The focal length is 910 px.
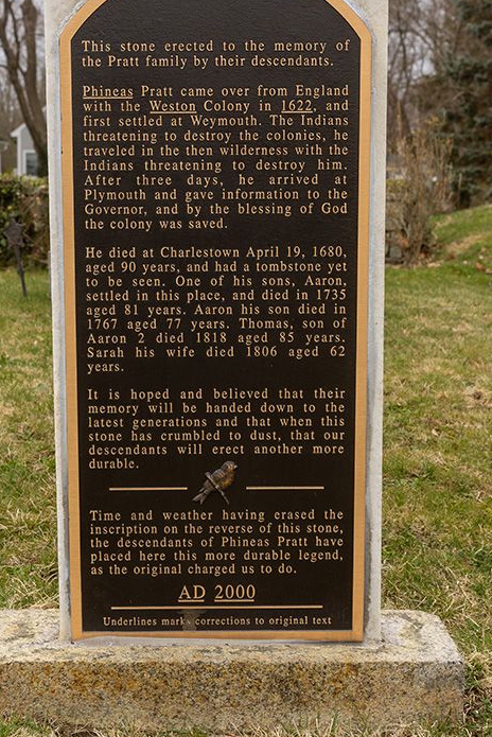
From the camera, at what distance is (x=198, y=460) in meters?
2.99

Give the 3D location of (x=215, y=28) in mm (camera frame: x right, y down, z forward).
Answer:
(-94, -1070, 2814)

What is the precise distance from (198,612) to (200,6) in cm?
196

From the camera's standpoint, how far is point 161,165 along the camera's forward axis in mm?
2838

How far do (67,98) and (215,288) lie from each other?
763mm

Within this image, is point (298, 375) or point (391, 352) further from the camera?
point (391, 352)

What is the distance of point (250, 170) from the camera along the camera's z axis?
2858mm

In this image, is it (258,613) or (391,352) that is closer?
(258,613)

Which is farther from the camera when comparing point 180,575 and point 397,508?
point 397,508

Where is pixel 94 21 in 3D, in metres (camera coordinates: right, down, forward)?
(-0.47, -1.09, 2.80)

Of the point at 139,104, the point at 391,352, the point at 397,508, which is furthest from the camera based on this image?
the point at 391,352

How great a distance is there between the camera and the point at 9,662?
116 inches

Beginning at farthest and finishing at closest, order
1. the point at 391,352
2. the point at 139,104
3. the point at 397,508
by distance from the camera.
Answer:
the point at 391,352 → the point at 397,508 → the point at 139,104

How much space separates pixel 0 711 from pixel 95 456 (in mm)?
872

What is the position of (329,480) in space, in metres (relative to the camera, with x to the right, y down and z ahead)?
(0.27, 0.37, 3.03)

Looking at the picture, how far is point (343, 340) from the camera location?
2.96 m

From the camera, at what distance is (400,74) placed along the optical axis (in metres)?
36.5

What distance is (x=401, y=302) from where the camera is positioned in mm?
10078

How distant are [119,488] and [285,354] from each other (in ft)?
2.30

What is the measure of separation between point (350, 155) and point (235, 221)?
415mm

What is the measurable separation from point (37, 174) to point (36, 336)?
110 ft

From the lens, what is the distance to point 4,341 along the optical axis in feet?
24.5

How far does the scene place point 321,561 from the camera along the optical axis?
3.06 metres
